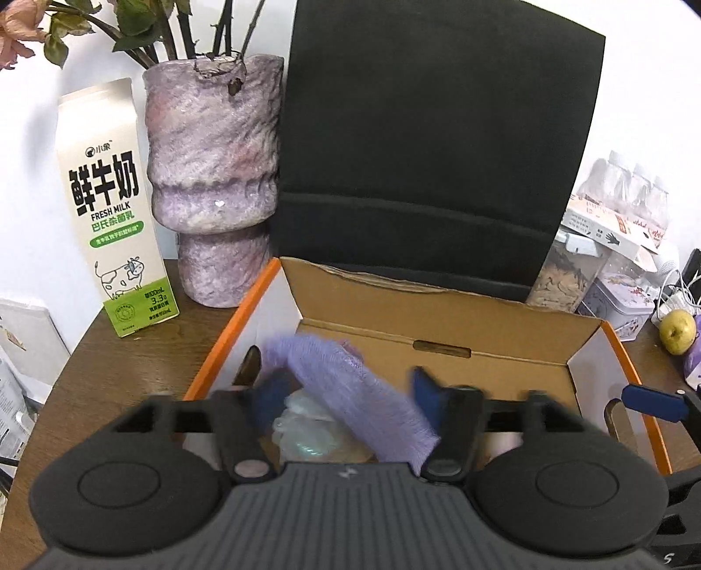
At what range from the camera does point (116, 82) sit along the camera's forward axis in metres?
0.175

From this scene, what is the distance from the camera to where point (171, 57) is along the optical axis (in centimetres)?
16.9

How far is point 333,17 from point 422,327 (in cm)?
26.9

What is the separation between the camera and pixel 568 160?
0.213 m

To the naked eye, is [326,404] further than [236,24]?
No

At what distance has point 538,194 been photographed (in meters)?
0.237

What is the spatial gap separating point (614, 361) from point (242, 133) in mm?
372

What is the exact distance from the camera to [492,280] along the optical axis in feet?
0.967

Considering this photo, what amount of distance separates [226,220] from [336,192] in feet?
0.301

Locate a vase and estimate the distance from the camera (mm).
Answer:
[210,176], 222 mm

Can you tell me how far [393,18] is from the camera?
0.561 feet

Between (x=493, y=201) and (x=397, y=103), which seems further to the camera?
(x=493, y=201)

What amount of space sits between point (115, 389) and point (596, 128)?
23.80 inches

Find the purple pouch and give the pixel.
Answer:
(351,386)

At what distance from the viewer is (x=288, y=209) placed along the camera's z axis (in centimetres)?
26.2

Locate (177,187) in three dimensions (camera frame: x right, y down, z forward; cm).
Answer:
(-13.5, -8.3, 22.3)

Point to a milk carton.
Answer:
(110,206)

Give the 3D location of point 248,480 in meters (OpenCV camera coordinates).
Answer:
(-0.020, 0.037, 0.055)

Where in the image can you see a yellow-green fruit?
(677, 331)

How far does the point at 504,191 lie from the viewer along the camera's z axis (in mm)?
242

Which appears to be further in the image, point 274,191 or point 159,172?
point 274,191
